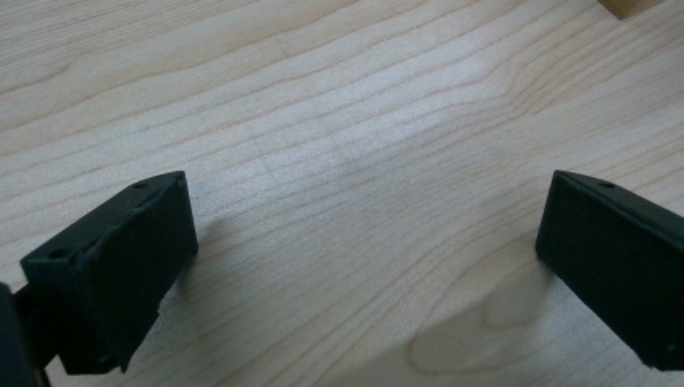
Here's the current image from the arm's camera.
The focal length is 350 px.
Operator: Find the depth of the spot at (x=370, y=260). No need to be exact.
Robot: It's roughly 97 mm from the lens.
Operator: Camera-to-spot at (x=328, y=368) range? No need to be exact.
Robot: Around 87 mm.
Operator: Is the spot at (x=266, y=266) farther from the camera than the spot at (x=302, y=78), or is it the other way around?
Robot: I'd go with the spot at (x=302, y=78).
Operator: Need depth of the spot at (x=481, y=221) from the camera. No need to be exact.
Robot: 101 mm.
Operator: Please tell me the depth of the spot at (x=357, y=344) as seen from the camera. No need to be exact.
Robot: The spot at (x=357, y=344) sits about 89 mm away.
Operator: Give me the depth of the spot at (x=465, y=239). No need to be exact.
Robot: 99 mm or so.
